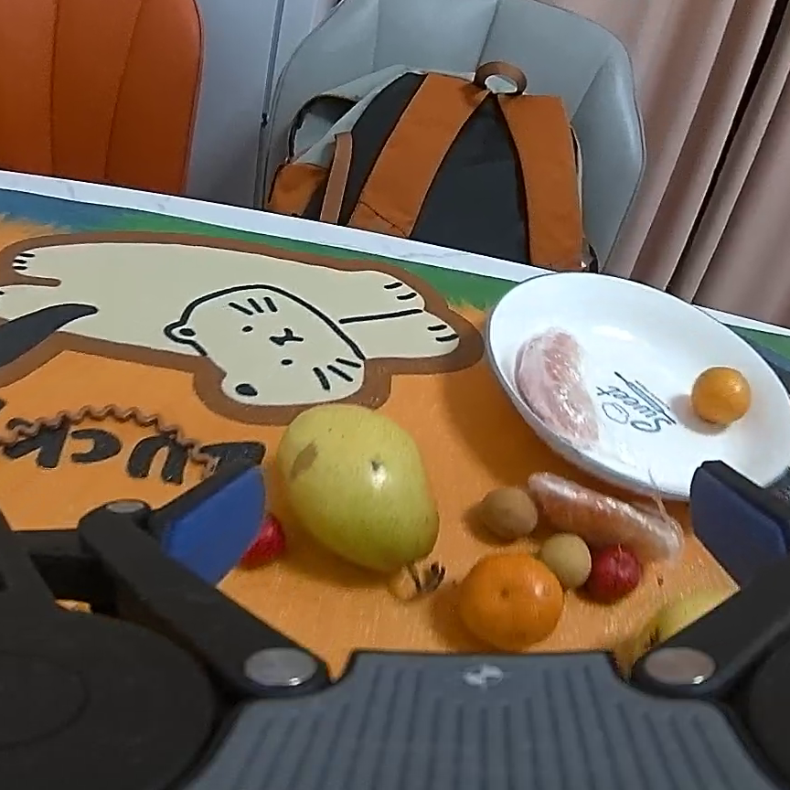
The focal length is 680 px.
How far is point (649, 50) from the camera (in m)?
1.461
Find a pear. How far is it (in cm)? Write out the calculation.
Location: (356, 488)
Edges: (278, 445), (439, 525)
Span in pixels = √((439 − 278)² + (525 − 445)²) = 180 px
Real span ≈ 7.5 cm
Distance from the camera = focal length × real span ÷ span in pixels = 680 × 7.5 ÷ 180 = 28.3 cm
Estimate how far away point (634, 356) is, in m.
0.459
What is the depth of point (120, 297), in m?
0.386
